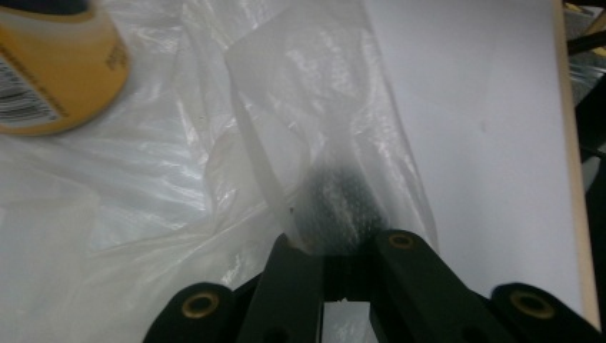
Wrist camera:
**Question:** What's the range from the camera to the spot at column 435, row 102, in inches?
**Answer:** 5.4

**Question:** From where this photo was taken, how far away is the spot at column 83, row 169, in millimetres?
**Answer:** 111

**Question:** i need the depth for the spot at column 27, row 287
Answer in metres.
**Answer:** 0.094

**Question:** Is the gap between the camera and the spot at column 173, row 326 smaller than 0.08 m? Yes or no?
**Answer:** yes

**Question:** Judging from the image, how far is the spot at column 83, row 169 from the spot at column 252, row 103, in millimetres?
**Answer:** 65

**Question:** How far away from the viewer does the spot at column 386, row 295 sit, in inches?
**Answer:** 2.6

